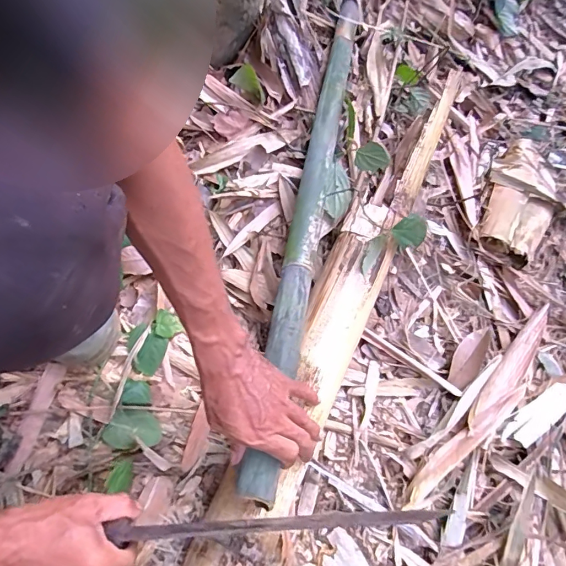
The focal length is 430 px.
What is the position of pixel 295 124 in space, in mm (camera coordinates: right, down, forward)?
(21, -265, 711)

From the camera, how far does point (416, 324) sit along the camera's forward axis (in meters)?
0.67

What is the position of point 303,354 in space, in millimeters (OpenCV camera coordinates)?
(26, 84, 524)

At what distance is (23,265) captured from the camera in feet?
0.57

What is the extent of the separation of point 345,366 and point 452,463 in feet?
0.73

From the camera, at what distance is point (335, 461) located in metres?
0.57

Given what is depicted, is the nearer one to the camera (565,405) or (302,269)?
(302,269)

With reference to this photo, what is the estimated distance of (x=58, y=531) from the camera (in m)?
0.37

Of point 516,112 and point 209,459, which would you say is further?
point 516,112

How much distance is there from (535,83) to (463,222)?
21.99 inches

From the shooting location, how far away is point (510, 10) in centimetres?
106.6

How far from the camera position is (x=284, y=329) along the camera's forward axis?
1.638 ft

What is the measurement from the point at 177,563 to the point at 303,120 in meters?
0.64

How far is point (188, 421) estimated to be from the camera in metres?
0.54

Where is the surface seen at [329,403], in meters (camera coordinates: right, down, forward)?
(0.055, 0.137, 0.506)

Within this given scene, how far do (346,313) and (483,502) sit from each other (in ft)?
1.07

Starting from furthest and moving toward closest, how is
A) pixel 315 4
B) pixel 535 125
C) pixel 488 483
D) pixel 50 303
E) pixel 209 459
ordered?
pixel 535 125
pixel 315 4
pixel 488 483
pixel 209 459
pixel 50 303

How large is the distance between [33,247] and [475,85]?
111.5 cm

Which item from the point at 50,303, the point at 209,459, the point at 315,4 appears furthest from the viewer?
the point at 315,4

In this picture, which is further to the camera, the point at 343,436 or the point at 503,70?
the point at 503,70

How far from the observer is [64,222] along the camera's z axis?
0.18 meters

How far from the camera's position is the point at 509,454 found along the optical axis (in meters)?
0.63

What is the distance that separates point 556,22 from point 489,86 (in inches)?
16.60
